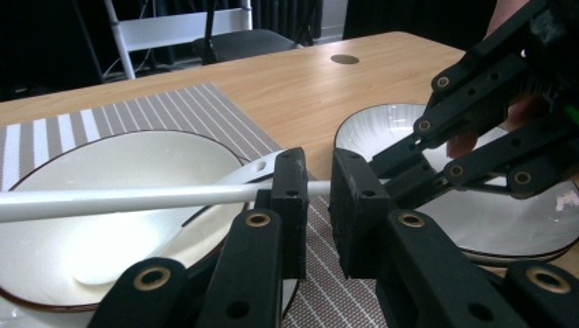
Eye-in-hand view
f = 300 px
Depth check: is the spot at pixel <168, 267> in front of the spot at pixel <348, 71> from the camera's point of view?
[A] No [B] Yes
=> B
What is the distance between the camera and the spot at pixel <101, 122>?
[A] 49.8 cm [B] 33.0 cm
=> B
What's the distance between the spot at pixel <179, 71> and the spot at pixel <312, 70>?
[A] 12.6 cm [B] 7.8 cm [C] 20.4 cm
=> C
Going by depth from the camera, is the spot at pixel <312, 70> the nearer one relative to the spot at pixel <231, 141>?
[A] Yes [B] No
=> B
